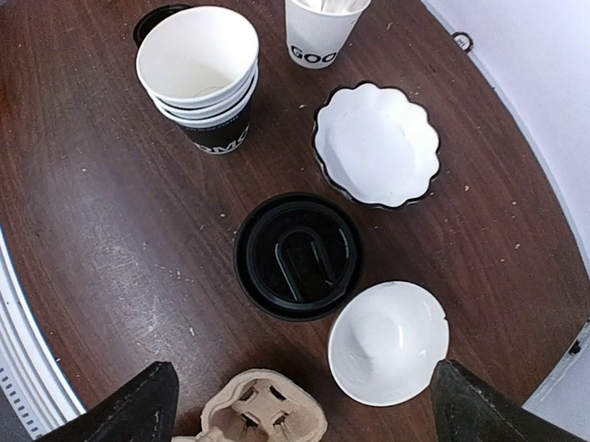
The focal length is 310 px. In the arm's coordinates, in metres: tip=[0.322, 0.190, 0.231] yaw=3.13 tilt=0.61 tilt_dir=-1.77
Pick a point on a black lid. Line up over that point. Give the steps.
Black lid: pixel (298, 252)
Going straight down, the gripper lands at: (276, 313)
Error right in the picture ≈ 0.009 m
Error up in the picture ≈ 0.052 m
Picture right, in the arm's axes = (cos(yaw), sin(yaw)) = (cos(3.13), sin(3.13)) = (-1.000, 0.012)
Picture up, in the arm's axes = (-sin(yaw), cos(yaw)) = (-0.012, -1.000)
Move = error right × picture right + error up × picture up = 0.009 × (-1.000, 0.012) + 0.052 × (-0.012, -1.000) = (-0.010, -0.052) m
Target = tip + move = (0.322, 0.190) + (-0.010, -0.052) = (0.312, 0.138) m
Distance to move = √((-0.010)² + (-0.052)²) = 0.053 m
Lined up before the move (within 0.02 m)? 0.053 ≥ 0.02, so no
